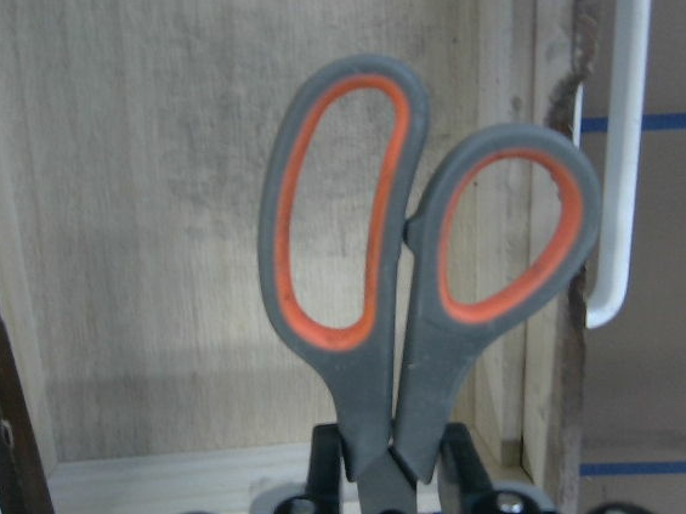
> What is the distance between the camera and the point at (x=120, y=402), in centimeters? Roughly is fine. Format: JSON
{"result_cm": 27}
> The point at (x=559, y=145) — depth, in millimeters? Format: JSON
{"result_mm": 128}
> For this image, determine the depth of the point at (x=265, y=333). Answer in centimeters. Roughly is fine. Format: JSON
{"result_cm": 27}
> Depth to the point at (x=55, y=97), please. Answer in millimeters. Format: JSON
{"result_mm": 236}
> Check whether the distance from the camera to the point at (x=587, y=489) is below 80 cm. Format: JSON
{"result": true}
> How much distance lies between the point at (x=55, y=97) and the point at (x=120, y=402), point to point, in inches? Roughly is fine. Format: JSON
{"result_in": 6}
